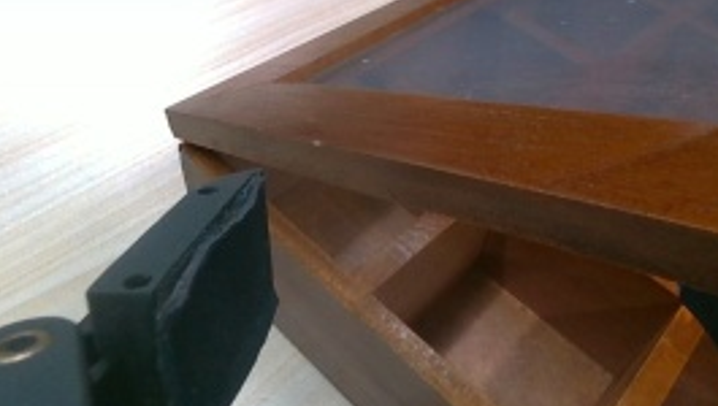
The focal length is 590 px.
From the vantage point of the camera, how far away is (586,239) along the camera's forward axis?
0.229 ft

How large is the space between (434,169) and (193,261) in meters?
0.036

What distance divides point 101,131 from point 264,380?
0.124m

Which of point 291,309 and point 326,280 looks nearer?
point 326,280

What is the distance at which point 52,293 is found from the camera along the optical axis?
19.7cm

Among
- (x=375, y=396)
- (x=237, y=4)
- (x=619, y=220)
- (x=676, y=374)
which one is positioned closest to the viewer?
(x=619, y=220)

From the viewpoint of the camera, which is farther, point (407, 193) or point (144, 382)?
point (407, 193)

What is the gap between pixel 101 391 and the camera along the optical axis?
6.9 cm

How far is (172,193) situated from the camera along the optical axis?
0.732 feet

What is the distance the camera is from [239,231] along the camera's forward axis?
85mm

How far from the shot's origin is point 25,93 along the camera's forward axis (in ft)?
0.822

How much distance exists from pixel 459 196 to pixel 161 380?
0.045m

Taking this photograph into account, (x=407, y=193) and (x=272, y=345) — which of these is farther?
(x=272, y=345)

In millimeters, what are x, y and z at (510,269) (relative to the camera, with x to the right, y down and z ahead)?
(50, 22, 192)

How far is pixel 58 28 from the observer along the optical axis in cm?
27.8

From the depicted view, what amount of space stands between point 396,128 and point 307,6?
221mm

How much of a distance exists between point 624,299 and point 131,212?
6.55 inches

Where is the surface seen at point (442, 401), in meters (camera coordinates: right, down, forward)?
(0.018, 0.042, 0.127)

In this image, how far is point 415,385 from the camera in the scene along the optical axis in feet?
0.437

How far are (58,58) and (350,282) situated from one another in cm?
19.6

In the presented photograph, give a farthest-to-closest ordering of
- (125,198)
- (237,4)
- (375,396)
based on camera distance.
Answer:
(237,4)
(125,198)
(375,396)

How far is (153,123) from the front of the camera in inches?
9.65

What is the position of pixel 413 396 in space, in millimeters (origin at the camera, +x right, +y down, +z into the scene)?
(13, 44, 137)
